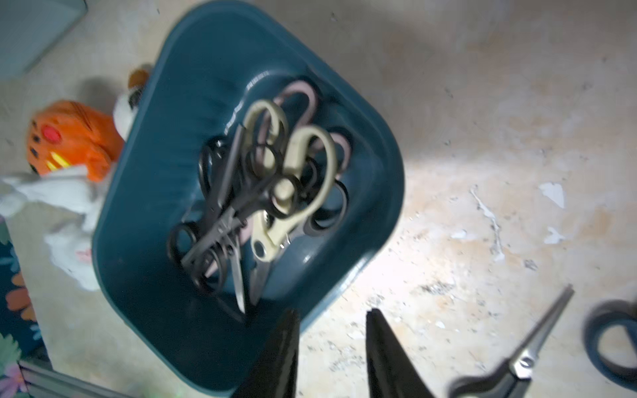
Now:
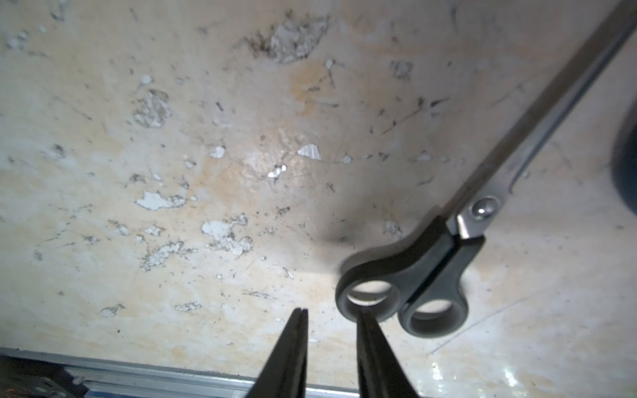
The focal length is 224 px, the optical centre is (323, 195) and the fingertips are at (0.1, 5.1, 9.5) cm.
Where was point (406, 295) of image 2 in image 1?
out of view
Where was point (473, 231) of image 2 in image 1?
[524, 374]
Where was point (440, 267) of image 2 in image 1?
[508, 394]
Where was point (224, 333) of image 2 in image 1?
out of view
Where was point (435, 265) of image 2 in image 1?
[506, 392]
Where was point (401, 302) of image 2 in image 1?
out of view
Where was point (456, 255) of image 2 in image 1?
[516, 387]
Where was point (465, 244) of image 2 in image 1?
[520, 381]
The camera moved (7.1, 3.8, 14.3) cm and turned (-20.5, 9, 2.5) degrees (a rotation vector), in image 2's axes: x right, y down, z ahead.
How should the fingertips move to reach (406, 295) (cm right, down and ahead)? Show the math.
Same point in image 1: out of view, so can't triangulate
Depth: about 9.7 cm
Right of the camera: about 3.6 cm
Down from the camera: about 4.0 cm
Offset = (right, down, depth) - fingertips = (3.6, 4.0, 9.7) - (0.1, 5.1, 9.5) = (3.5, -1.1, 0.2) cm
Between the fingers? maybe
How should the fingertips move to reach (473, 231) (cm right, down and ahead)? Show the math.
Same point in image 1: (524, 374)
Lens distortion: small, but non-square pixels can throw off triangulation
Depth: about 8.1 cm
Right of the camera = (x - centre x) * depth / focal length = (473 - 323) * 8.1 / 224 = 5.4 cm
Down from the camera = (y - centre y) * depth / focal length = (231 - 195) * 8.1 / 224 = 1.3 cm
Offset = (right, down, depth) - fingertips = (5.4, 1.3, 8.1) - (0.1, 5.1, 9.5) = (5.3, -3.8, -1.4) cm
Between the fingers? no
